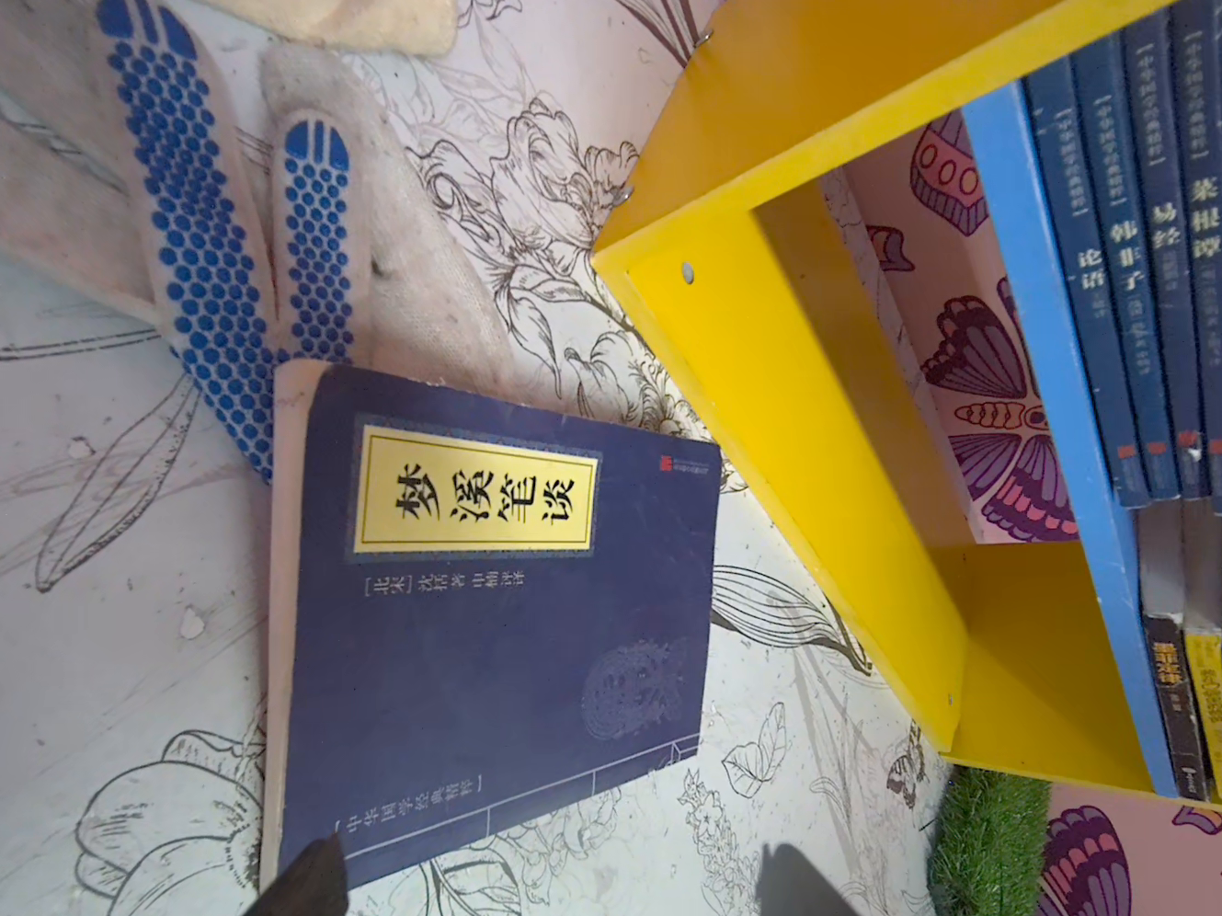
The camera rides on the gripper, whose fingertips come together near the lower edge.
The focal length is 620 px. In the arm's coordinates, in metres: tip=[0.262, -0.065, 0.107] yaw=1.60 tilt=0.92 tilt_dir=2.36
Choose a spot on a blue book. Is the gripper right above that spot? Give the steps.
Blue book: pixel (1054, 104)
Going straight down, the gripper lands at: (309, 777)
Gap right in the image ≈ 0.135 m
Gap up in the image ≈ 0.162 m
Image right, in the arm's axes = (cos(yaw), sin(yaw)) = (cos(1.60), sin(1.60)) = (-0.029, 1.000)
Image up, in the arm's axes = (-sin(yaw), cos(yaw)) = (-1.000, -0.029)
Move = gap right × image right + gap up × image up = 0.135 × (-0.029, 1.000) + 0.162 × (-1.000, -0.029) = (-0.166, 0.130) m
Target = tip + move = (0.262, -0.065) + (-0.166, 0.130) = (0.096, 0.065) m
Length of the move = √((-0.166)² + 0.130²) = 0.211 m
Lined up (within 0.02 m)? 0.211 ≥ 0.02, so no
